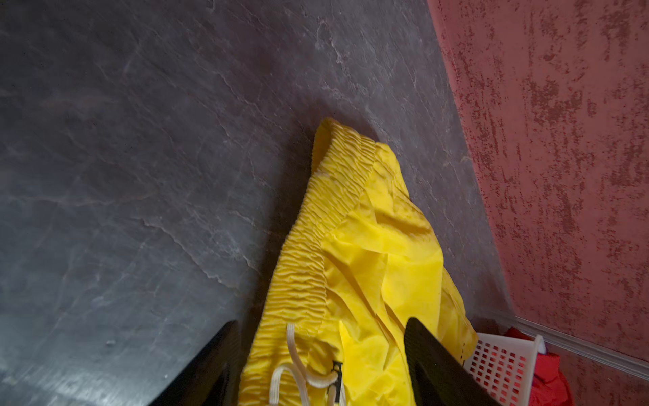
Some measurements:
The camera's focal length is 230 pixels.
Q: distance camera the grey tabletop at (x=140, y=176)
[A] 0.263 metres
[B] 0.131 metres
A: B
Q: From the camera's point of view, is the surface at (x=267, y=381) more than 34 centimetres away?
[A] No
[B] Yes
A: A
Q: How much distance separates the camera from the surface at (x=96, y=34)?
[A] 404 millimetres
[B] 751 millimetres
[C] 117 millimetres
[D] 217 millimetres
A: C
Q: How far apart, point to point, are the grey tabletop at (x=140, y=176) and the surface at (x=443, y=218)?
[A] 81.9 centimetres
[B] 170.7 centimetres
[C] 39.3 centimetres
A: C
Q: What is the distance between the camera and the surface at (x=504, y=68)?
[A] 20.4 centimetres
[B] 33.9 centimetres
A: B
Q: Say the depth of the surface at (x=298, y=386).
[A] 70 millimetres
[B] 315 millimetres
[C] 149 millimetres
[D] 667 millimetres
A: C
